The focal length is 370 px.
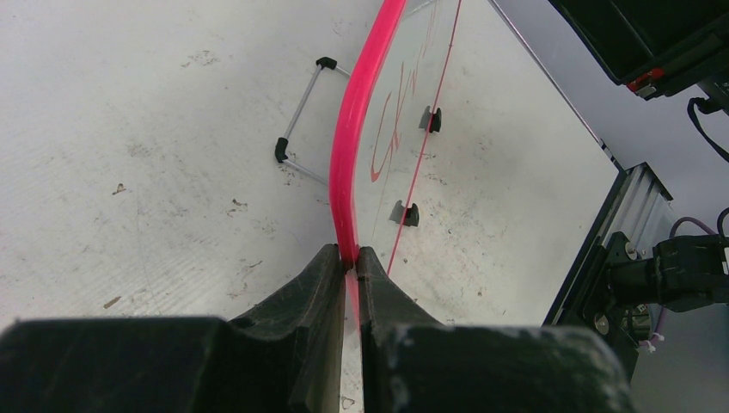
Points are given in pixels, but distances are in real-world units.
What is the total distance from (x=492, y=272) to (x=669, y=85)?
0.940ft

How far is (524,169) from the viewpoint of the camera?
0.56m

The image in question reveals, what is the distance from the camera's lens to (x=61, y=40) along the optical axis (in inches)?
12.50

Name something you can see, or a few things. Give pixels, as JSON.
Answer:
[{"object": "whiteboard", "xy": [361, 129]}]

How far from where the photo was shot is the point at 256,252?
342mm

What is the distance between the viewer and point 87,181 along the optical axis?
29.7 centimetres

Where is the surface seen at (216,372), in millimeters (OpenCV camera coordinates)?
(-13, 15, 34)

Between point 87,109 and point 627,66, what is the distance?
1.350 ft

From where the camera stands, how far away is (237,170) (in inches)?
13.99

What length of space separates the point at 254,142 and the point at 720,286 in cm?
54.4

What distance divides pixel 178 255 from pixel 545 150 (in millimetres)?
548

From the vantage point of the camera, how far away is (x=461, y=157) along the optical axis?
500mm

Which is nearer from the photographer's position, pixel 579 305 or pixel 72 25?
pixel 72 25

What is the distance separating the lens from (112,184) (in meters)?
0.30

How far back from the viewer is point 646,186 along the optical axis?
27.54 inches

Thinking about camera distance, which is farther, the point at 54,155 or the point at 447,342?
the point at 54,155

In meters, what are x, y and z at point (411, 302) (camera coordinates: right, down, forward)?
(0.012, 0.022, 0.089)

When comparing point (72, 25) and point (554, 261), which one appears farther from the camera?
point (554, 261)
